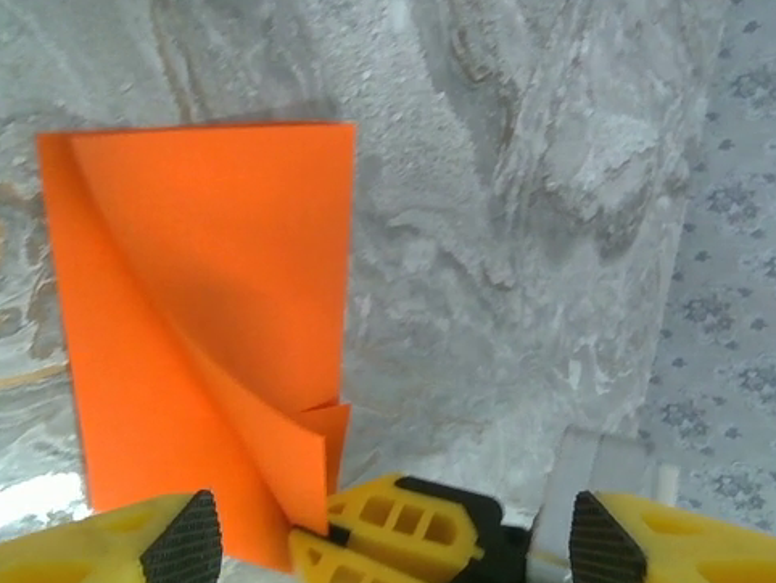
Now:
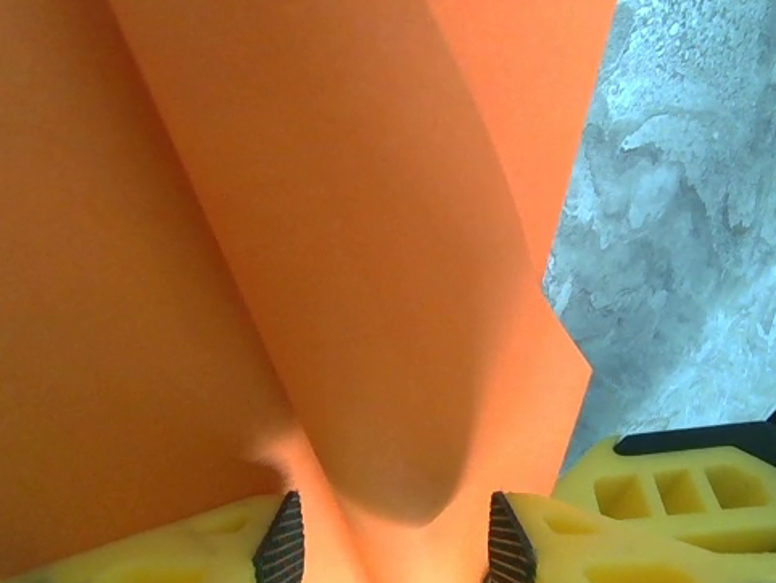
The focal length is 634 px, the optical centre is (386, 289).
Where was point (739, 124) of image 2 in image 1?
[477, 218]
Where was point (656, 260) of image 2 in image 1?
[432, 296]
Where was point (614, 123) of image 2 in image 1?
[379, 211]
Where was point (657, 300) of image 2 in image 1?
[442, 324]
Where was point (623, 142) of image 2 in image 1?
[389, 222]
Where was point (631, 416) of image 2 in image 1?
[443, 410]
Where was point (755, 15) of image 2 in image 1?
[468, 158]
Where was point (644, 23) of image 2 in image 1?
[389, 162]
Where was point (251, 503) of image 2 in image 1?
on the gripper
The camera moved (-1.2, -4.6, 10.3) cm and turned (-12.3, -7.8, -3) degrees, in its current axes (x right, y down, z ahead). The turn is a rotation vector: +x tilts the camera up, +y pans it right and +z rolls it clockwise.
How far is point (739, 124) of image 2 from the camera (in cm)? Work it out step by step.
Match in image 1: (477, 218)
Lens distortion: small
With the camera's turn undone = (477, 218) rotated by (12.3, 7.8, 3) degrees = (582, 78)
Disparity in x = 582 - 739 = -157 px
Pixels from centre = 582 - 386 = 196 px
Depth = (focal length * move right - pixels from centre * move ahead) / disparity = (634 * (-1.2) - 196 * 10.3) / (-157) = (-760.8 - 2018.8) / (-157) = -2779.6 / (-157) = 17.7 cm
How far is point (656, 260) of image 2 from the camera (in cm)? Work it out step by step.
Match in image 1: (432, 296)
Lens distortion: small
With the camera's turn undone = (432, 296) rotated by (12.3, 7.8, 3) degrees = (526, 162)
Disparity in x = 526 - 656 = -130 px
Pixels from centre = 526 - 386 = 140 px
Depth = (focal length * move right - pixels from centre * move ahead) / disparity = (634 * (-1.2) - 140 * 10.3) / (-130) = (-760.8 - 1442) / (-130) = -2202.8 / (-130) = 16.9 cm
